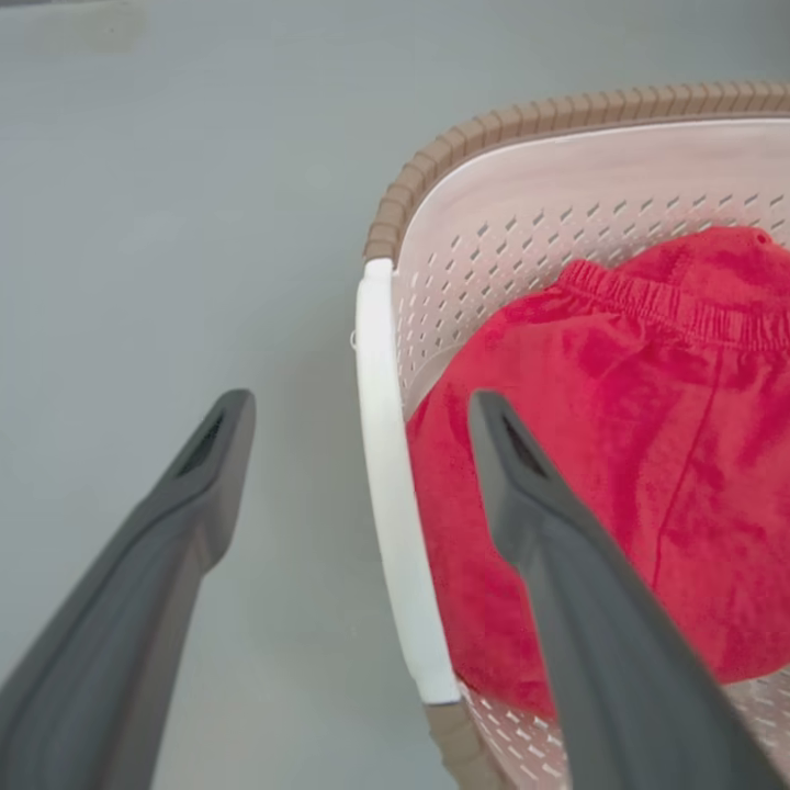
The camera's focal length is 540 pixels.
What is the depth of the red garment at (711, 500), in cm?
20.3
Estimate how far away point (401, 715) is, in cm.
23.9
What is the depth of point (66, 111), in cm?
34.6
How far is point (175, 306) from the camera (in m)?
0.302
